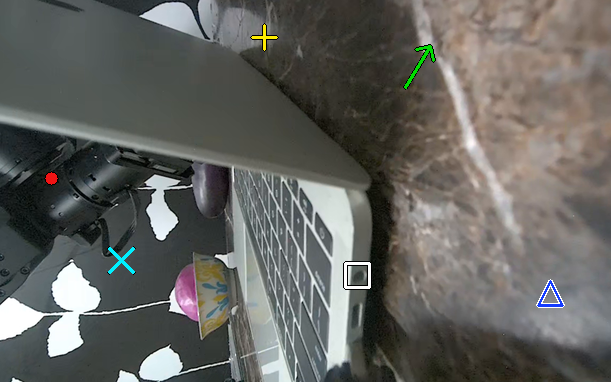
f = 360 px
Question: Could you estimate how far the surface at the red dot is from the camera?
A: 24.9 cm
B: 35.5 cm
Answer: B

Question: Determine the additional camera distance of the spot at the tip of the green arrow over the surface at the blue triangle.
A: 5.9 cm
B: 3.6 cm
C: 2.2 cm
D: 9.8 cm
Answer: C

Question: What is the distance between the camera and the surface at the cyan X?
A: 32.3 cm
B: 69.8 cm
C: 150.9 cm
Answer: B

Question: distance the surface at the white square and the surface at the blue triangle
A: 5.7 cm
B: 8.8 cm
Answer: A

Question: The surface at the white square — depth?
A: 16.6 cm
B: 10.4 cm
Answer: B

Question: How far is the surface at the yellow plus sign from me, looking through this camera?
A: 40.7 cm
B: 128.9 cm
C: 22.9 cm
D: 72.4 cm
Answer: C

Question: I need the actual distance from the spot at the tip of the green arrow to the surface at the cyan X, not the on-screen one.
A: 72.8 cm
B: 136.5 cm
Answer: A

